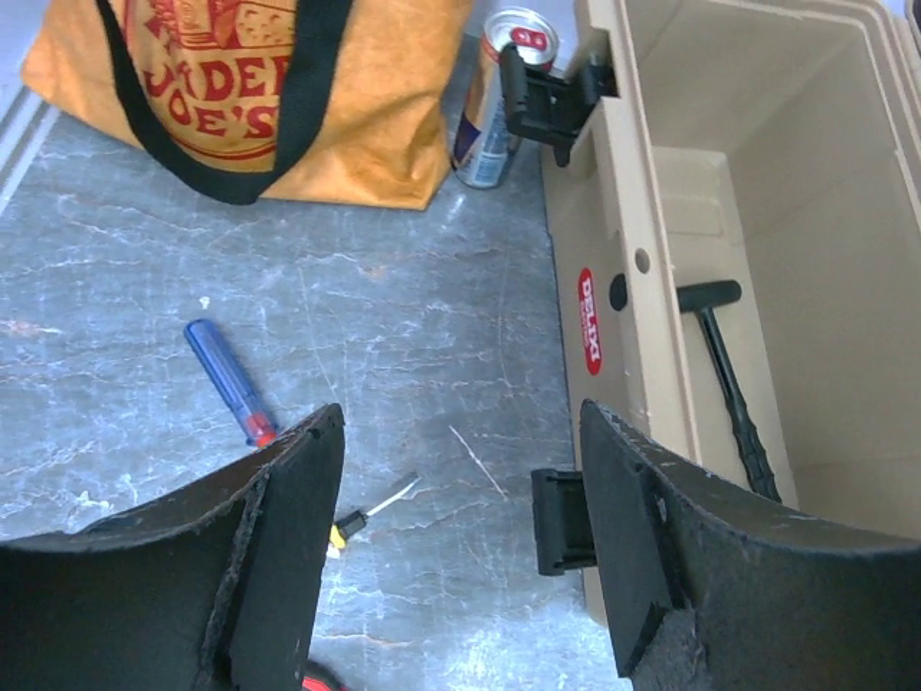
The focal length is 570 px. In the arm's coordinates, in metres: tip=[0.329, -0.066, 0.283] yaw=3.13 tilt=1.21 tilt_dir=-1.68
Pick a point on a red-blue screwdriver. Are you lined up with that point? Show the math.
Red-blue screwdriver: at (223, 376)
Where the gripper would land, going straight down: (374, 495)
Gap right in the image ≈ -0.106 m
Gap up in the image ≈ 0.076 m
Image right, in the arm's axes = (cos(yaw), sin(yaw)) = (cos(3.13), sin(3.13)) = (-1.000, 0.012)
Image up, in the arm's axes = (-sin(yaw), cos(yaw)) = (-0.012, -1.000)
Move = gap right × image right + gap up × image up = -0.106 × (-1.000, 0.012) + 0.076 × (-0.012, -1.000) = (0.105, -0.077) m
Target = tip + move = (0.329, -0.066) + (0.105, -0.077) = (0.434, -0.143) m
Length of the move = √(0.105² + (-0.077)²) = 0.130 m
Lined up (within 0.02 m)? 0.130 ≥ 0.02, so no
